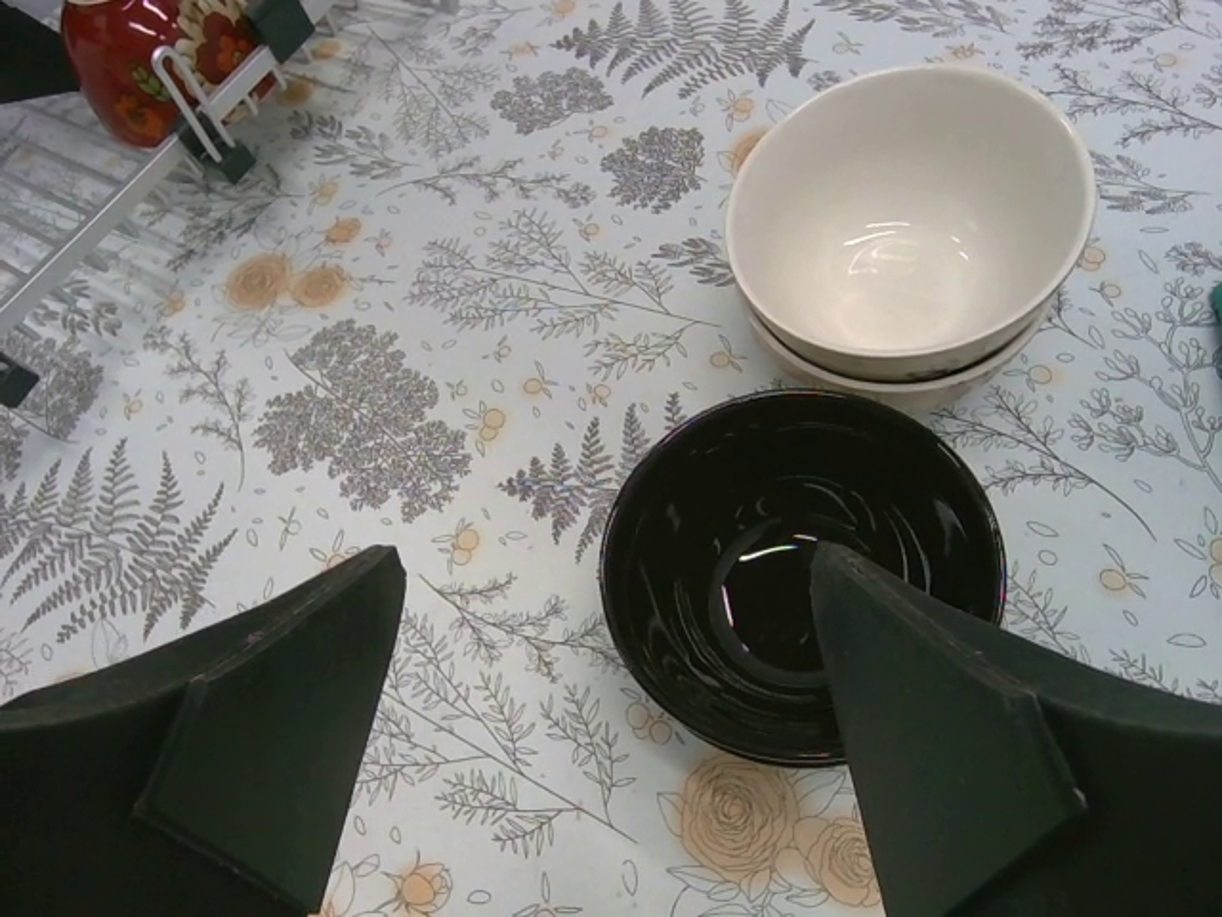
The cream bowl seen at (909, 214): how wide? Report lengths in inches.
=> About 4.6 in
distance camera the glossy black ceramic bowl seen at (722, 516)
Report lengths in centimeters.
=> About 25.8 cm
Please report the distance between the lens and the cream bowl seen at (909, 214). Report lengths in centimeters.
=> About 29.4 cm
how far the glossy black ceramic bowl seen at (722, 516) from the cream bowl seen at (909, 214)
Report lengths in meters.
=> About 0.146 m
